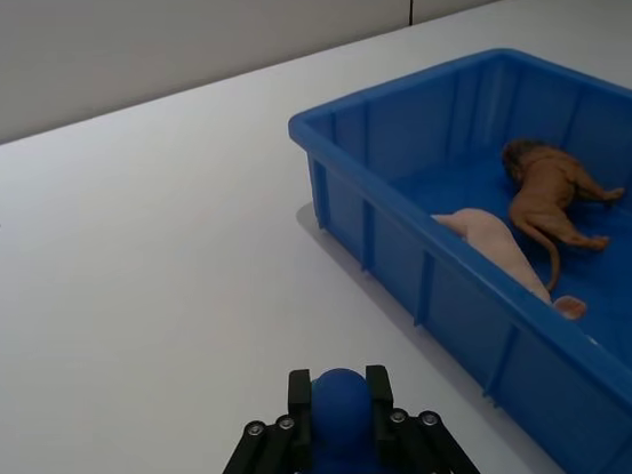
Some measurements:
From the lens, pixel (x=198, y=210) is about 30 centimeters away.
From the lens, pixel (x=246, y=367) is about 21 centimeters away.
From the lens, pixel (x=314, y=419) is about 15 centimeters away.
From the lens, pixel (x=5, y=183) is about 34 centimeters away.
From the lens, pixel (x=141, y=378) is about 21 centimeters away.
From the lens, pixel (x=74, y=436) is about 19 centimeters away.
